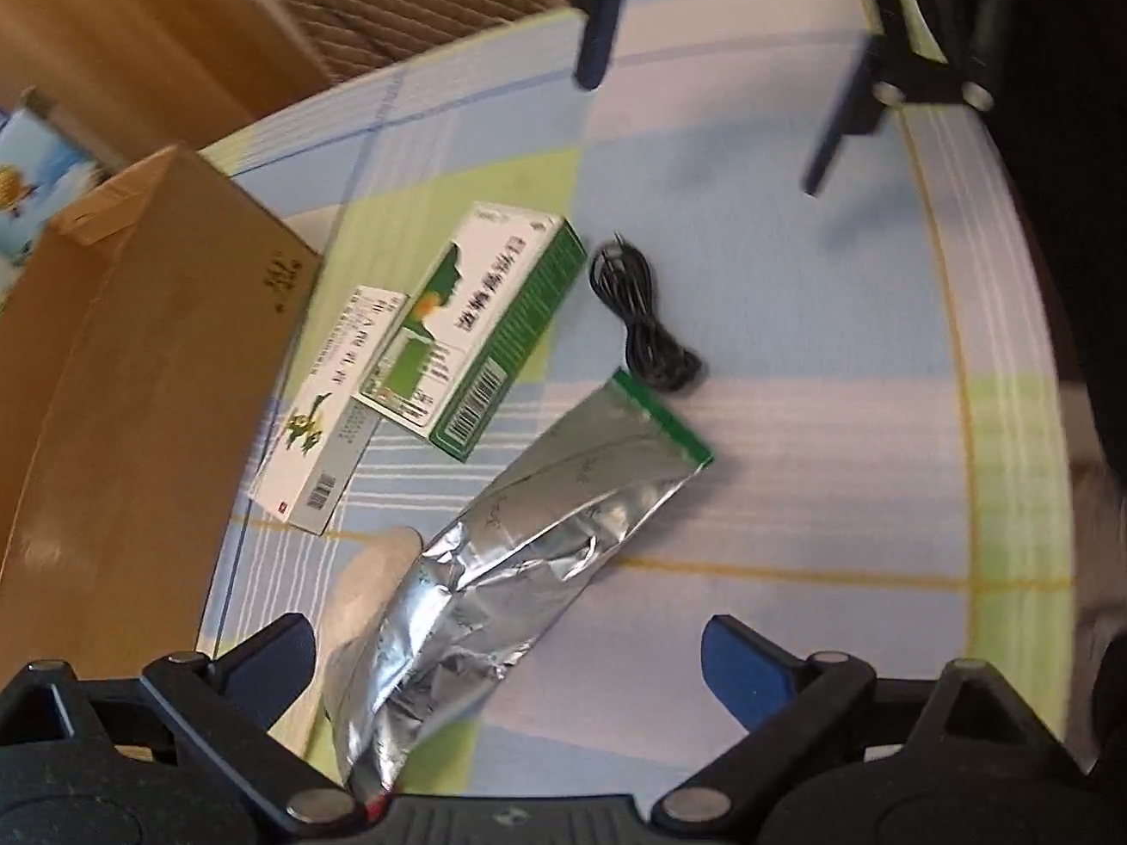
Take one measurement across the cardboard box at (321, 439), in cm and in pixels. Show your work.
Physical size ≈ 12.5 cm
Endpoints: (281, 520), (395, 291)
Size in pixels = √((395 - 281)² + (520 - 291)²) = 256 px
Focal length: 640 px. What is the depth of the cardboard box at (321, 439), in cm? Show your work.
Depth = focal length × physical size / size in pixels = 640 × 12.5 / 256 = 31.2 cm
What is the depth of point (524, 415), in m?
0.28
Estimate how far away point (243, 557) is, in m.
0.33
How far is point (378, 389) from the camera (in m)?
0.28
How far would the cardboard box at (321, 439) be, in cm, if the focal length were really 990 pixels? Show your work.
Depth = focal length × physical size / size in pixels = 990 × 12.5 / 256 = 48.3 cm
